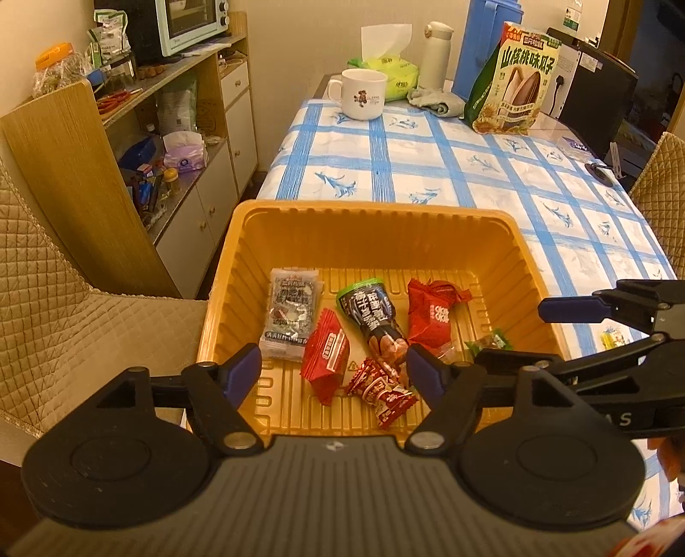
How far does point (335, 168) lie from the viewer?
16.95 inches

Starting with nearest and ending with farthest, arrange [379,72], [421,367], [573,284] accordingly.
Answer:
1. [421,367]
2. [573,284]
3. [379,72]

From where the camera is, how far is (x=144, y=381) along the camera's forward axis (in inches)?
3.07

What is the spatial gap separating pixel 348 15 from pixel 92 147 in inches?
39.90

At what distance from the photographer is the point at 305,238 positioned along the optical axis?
0.29 meters

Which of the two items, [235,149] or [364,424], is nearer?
[364,424]

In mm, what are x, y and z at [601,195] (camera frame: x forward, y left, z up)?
(470, -552, 155)

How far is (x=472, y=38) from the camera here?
50.8 cm

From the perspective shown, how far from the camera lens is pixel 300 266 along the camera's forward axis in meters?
0.31

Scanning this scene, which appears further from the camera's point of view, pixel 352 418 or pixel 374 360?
pixel 374 360

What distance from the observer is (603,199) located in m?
0.46

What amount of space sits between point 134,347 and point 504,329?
670mm

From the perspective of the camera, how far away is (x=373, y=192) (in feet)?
1.31

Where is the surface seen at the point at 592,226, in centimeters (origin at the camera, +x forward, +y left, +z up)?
(39.9, -43.2, 7.4)

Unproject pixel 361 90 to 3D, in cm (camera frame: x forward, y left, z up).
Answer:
(48.4, -4.8, 30.8)

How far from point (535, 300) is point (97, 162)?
2.512ft

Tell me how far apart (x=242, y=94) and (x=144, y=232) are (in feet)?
2.53

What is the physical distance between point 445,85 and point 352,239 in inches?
26.64

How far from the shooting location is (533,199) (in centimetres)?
42.0

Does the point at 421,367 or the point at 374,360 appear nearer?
the point at 421,367

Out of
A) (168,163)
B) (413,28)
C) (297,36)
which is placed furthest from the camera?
(297,36)

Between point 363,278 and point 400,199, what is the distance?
0.14 meters

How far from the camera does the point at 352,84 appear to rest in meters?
0.48
